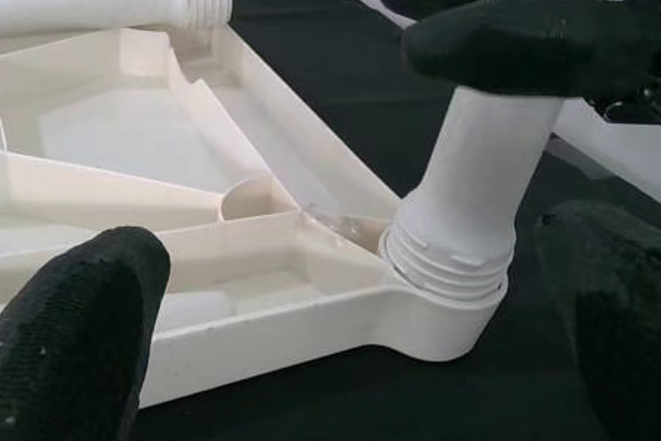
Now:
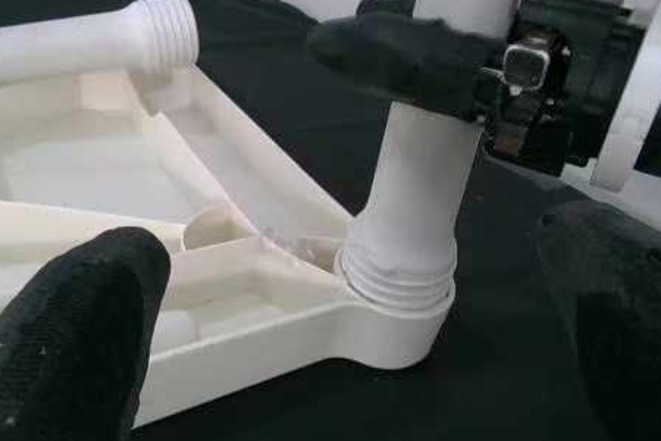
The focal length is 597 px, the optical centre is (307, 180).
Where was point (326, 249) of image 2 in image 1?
[372, 229]
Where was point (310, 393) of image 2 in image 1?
[348, 379]
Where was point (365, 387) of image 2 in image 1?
[405, 377]
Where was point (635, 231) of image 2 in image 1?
on the gripper
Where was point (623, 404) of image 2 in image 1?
on the gripper
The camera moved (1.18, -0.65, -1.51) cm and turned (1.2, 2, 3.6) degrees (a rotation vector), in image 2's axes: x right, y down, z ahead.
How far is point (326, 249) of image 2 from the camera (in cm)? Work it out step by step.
Same point in image 1: (372, 229)
Lens distortion: small
With the camera's turn undone = (372, 229) rotated by (-1.2, -2, -3.6) degrees = (354, 238)
Disparity in x = 354 - 326 = 28 px
Pixels from centre = 354 - 307 = 47 px
Depth = (focal length * move right - pixels from centre * move ahead) / disparity = (597 * 1.18 - 47 * (-1.51)) / 28 = (704.46 - (-70.97)) / 28 = 775.43 / 28 = 27.7 cm
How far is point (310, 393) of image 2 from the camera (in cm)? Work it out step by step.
Same point in image 1: (348, 379)
Lens distortion: small
With the camera's turn undone = (348, 379) rotated by (-1.2, -2, -3.6) degrees = (340, 390)
Disparity in x = 340 - 310 = 30 px
Pixels from centre = 340 - 307 = 33 px
Depth = (focal length * move right - pixels from centre * move ahead) / disparity = (597 * 1.18 - 33 * (-1.51)) / 30 = (704.46 - (-49.83)) / 30 = 754.29 / 30 = 25.1 cm
